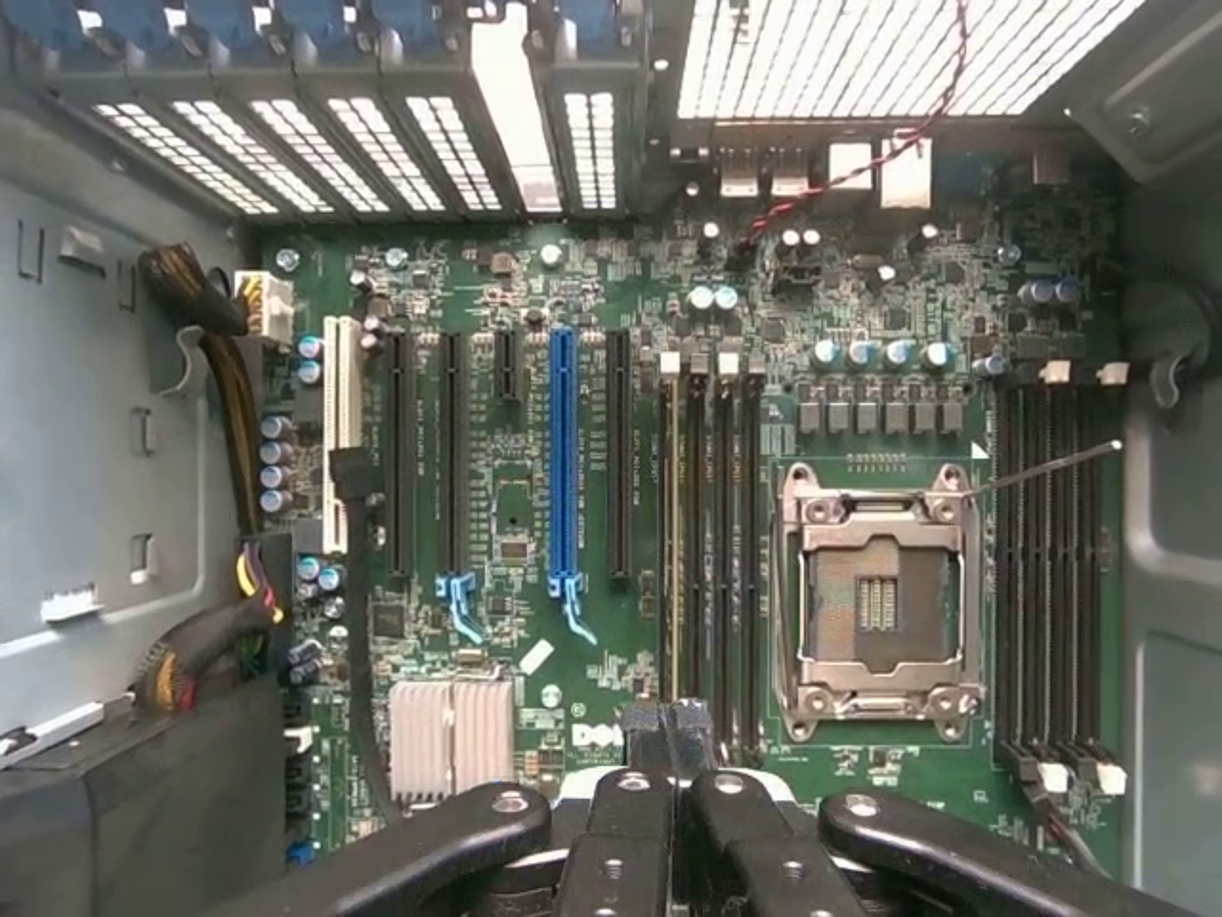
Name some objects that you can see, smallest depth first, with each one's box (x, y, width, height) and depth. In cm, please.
- black cable: [330, 447, 73, 376]; 26.7 cm
- blue expansion slot: [548, 327, 50, 319]; 27.2 cm
- white expansion slot: [323, 317, 40, 237]; 27.2 cm
- black memory slot: [655, 384, 23, 315]; 27.4 cm
- blue capacitor: [846, 340, 30, 29]; 27.4 cm
- black memory slot: [682, 371, 24, 326]; 27.5 cm
- black memory slot: [993, 390, 30, 372]; 27.5 cm
- black memory slot: [605, 331, 27, 255]; 27.6 cm
- black expansion slot: [493, 329, 30, 72]; 27.8 cm
- black memory slot: [437, 332, 33, 243]; 27.8 cm
- blue capacitor: [298, 336, 27, 25]; 27.8 cm
- silver CPU socket: [771, 462, 212, 279]; 27.9 cm
- blue capacitor: [296, 556, 27, 27]; 27.9 cm
- blue capacitor: [317, 565, 29, 27]; 27.9 cm
- black memory slot: [382, 332, 36, 247]; 28.0 cm
- black memory slot: [712, 382, 23, 365]; 28.1 cm
- green motherboard: [263, 162, 856, 688]; 28.4 cm

